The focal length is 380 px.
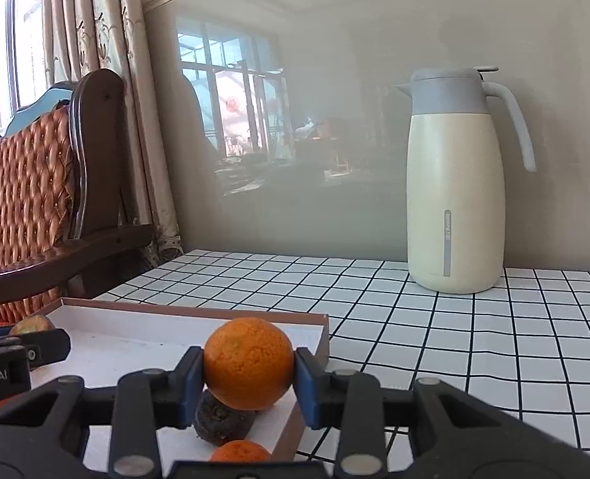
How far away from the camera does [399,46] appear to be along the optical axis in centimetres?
52.8

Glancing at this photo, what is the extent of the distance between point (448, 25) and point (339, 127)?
0.247m

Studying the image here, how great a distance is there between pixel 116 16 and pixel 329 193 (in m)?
0.596

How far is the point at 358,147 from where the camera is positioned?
60.1 centimetres

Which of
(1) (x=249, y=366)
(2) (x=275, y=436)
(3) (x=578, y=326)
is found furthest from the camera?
(3) (x=578, y=326)

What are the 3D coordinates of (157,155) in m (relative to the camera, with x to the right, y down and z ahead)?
(-0.277, -0.175, 0.744)

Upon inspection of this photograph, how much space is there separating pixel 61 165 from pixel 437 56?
2.285 ft

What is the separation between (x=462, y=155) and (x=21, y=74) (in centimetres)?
162.0

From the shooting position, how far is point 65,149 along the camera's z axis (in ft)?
2.115

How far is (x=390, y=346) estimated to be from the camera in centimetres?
35.6

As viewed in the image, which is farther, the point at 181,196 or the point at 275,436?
the point at 181,196

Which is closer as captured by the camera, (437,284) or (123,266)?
(437,284)

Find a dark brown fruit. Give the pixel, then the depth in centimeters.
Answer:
(222, 423), 23.4 centimeters

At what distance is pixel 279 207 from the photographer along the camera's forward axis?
69.2 cm

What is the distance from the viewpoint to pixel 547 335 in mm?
326

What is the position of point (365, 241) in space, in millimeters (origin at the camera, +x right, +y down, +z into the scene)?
(118, 2, 634)

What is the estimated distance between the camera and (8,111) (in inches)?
53.79

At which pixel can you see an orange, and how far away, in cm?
(248, 362), 12.6 cm

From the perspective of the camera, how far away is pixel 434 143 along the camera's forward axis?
424 mm
